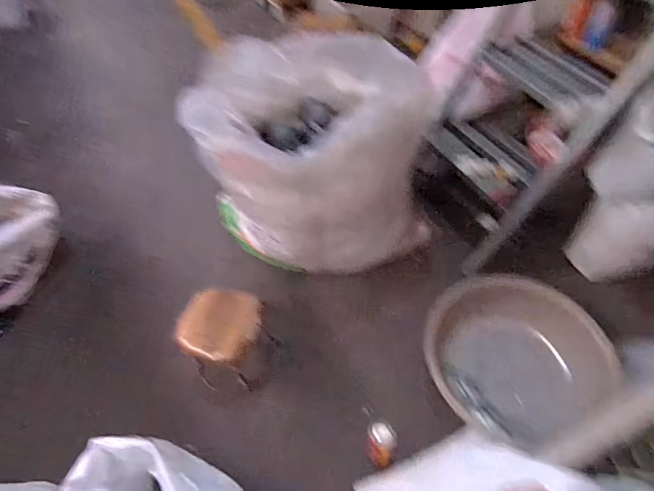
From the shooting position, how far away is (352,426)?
52.19 inches

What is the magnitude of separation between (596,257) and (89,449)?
64.03 inches

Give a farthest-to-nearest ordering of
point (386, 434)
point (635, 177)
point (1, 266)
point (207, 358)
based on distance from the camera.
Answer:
point (1, 266) > point (635, 177) > point (207, 358) > point (386, 434)

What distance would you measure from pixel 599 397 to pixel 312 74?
1415 millimetres

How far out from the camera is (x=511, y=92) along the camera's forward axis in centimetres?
157.9

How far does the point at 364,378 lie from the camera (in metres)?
1.400

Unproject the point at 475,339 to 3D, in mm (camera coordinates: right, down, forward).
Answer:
(522, 329, 1476)

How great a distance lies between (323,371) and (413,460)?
0.399 m

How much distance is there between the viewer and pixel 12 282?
1620 millimetres

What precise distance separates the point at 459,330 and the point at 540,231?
0.507 m

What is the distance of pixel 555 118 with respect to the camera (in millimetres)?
1396

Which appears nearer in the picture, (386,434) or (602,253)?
(386,434)

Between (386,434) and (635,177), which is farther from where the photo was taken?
(635,177)

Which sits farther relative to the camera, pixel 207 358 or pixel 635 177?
pixel 635 177

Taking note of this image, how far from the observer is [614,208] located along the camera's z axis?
1422mm

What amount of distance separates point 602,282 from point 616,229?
0.651ft

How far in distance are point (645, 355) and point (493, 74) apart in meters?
1.074

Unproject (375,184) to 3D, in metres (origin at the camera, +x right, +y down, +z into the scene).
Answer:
(0.172, -0.219, 1.506)

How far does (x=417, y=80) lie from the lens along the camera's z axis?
1.571 m

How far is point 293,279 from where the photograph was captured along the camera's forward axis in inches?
59.81

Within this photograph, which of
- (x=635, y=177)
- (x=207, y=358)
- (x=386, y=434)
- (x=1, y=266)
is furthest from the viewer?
(x=1, y=266)

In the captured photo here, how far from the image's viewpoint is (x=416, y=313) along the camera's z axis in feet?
4.689

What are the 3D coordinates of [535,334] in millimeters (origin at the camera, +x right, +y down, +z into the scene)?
(698, 299, 1406)
